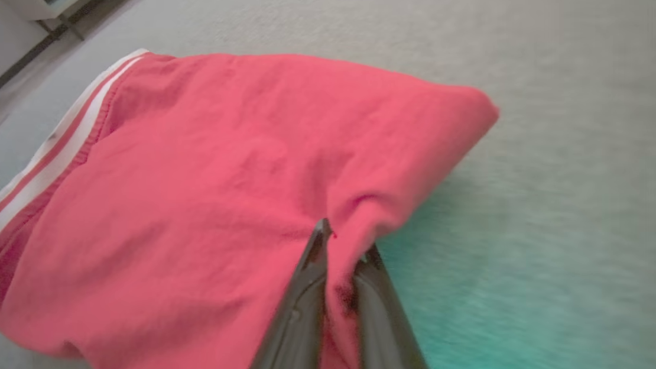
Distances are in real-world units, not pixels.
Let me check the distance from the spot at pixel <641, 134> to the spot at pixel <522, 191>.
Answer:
5.4 centimeters.
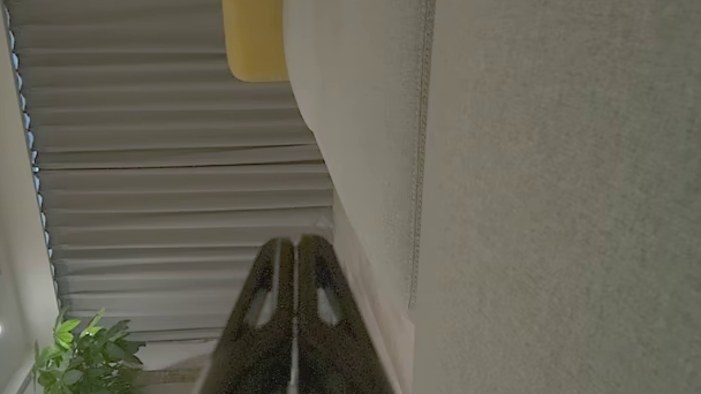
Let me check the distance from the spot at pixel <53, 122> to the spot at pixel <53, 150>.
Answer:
19.0 centimeters.
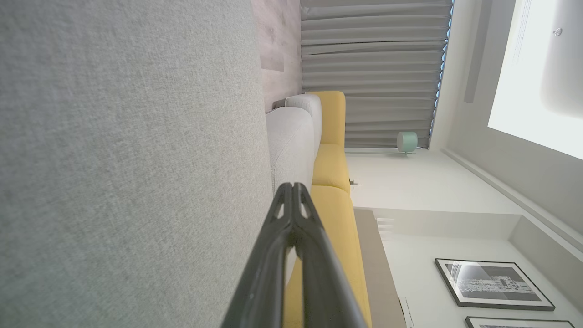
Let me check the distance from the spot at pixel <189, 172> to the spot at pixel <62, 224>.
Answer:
8.6 centimeters.
